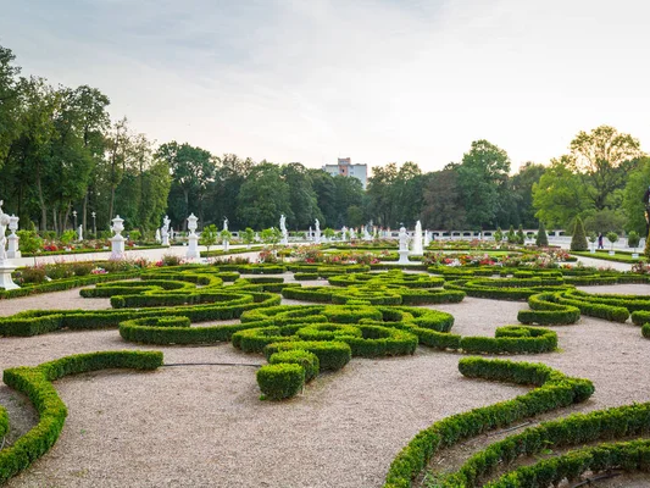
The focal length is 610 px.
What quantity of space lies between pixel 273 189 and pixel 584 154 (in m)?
29.1

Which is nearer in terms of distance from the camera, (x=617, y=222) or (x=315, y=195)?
(x=617, y=222)

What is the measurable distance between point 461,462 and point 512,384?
1943mm

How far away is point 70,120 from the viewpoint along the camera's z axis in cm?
3883

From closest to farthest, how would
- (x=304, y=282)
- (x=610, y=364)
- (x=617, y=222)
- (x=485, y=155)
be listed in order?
(x=610, y=364), (x=304, y=282), (x=617, y=222), (x=485, y=155)

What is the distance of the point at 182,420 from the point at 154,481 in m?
1.00

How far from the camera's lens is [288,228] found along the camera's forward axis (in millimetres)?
66450

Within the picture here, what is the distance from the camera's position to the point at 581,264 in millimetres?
18445

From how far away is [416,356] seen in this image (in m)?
6.49

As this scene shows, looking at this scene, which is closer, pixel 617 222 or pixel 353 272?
pixel 353 272

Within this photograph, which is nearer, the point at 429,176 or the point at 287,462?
the point at 287,462

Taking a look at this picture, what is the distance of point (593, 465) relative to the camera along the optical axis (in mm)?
3581

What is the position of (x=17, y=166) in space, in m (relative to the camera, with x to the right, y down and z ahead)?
(-17.90, -4.51, 35.40)

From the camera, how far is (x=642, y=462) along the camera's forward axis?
3672 mm

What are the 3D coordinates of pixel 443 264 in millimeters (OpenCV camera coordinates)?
(3619, 616, 18552)

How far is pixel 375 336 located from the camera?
703 cm

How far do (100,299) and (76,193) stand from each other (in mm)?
29457

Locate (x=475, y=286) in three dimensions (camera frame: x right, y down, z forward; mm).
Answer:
(2979, 835, 12038)

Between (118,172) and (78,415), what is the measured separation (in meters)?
42.3

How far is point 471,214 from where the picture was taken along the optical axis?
58739 millimetres

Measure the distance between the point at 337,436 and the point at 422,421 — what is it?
0.69m

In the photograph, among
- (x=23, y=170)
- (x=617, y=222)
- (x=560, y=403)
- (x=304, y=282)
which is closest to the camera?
(x=560, y=403)

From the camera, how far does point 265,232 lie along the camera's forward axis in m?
28.6
